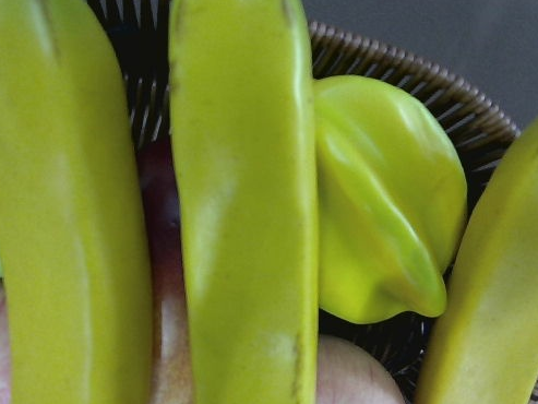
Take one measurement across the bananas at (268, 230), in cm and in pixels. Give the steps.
True size ~ 3.5 cm
Opposite edges: (182, 234), (318, 228)
Size in pixels = sqrt((318 - 182)**2 + (234 - 228)**2) = 136 px
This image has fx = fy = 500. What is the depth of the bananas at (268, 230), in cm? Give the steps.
Depth = focal length * true size / size in pixels = 500 * 3.5 / 136 = 12.9 cm
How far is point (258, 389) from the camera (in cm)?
13.9
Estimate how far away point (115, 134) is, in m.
0.130
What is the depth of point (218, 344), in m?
0.137
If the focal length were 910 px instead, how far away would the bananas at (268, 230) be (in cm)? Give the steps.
Depth = focal length * true size / size in pixels = 910 * 3.5 / 136 = 23.4 cm
